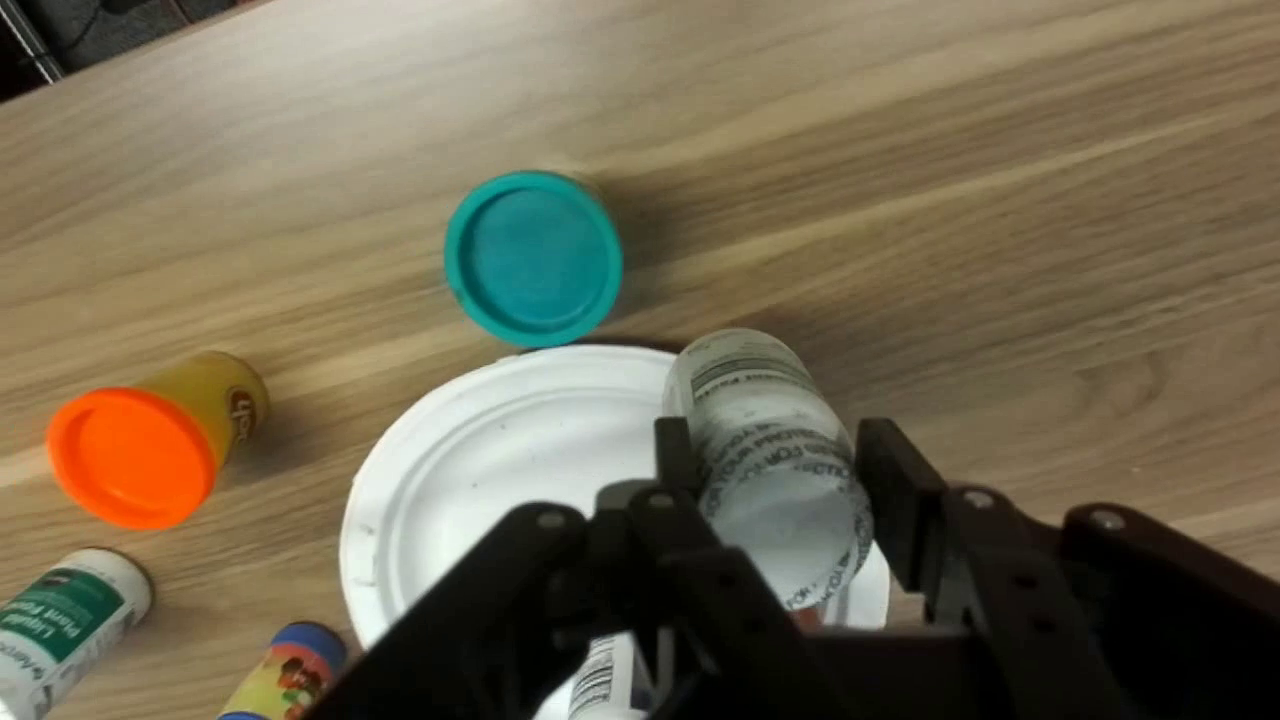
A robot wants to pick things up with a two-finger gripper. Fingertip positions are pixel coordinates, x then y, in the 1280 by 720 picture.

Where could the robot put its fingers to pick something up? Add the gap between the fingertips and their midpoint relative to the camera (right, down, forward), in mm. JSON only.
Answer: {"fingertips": [[454, 166], [641, 307]], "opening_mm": 72, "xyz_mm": [-29, -40, 232]}

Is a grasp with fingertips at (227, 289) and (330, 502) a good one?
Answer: No

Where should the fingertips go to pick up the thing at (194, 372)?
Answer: [[104, 343], [255, 494]]

